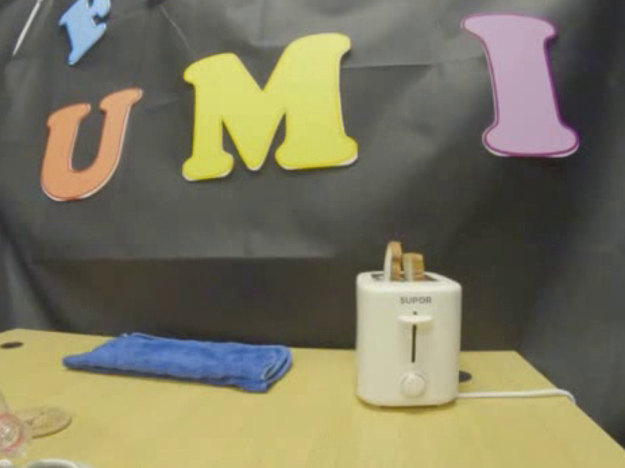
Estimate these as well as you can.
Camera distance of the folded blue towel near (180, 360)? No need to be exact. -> 59 cm
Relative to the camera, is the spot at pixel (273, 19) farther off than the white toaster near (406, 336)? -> yes
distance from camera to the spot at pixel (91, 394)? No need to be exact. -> 49 cm
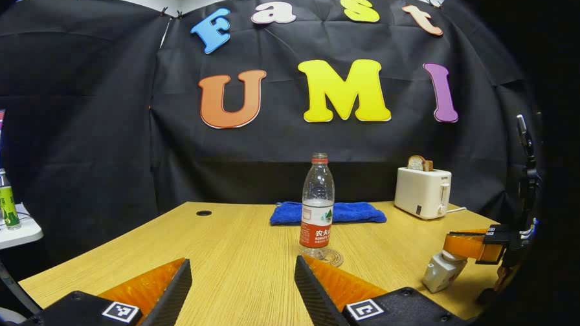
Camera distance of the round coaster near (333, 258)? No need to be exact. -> 34 cm
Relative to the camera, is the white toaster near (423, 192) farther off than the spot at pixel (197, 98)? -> no
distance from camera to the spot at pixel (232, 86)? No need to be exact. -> 75 cm
